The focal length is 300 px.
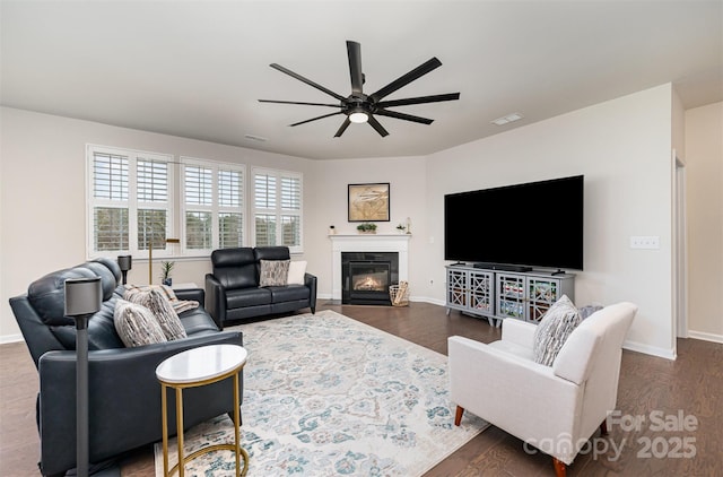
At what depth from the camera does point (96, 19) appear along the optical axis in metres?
2.14

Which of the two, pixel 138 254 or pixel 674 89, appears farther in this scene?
pixel 138 254

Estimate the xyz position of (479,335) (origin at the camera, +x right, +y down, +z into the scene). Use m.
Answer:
(1.50, 1.22, 3.84)

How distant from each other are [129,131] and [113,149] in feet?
1.12

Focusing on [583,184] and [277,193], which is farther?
[277,193]

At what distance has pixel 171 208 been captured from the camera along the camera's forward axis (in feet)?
15.3

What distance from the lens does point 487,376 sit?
5.86 feet

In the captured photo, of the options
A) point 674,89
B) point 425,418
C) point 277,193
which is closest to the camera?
point 425,418

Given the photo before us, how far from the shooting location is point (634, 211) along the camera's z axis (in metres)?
3.31

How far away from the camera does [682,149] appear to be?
359 cm

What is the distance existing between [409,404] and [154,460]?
1651mm

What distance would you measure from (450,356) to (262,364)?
1.91 meters

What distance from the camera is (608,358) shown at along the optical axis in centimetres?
165

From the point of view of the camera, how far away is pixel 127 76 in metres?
2.90

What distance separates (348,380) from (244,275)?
2.92 metres

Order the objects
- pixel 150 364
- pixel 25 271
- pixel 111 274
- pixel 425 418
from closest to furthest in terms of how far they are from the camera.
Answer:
pixel 150 364, pixel 425 418, pixel 111 274, pixel 25 271

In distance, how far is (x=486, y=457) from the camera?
175 cm

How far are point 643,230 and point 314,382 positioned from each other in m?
3.74

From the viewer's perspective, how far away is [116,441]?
5.38ft

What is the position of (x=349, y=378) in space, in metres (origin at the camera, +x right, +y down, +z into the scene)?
(-0.11, 1.25, 2.71)

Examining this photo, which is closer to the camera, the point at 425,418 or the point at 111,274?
the point at 425,418

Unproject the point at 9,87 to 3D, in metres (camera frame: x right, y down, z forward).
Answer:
(-3.65, -1.56, 3.14)

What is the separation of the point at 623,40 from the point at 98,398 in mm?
4238
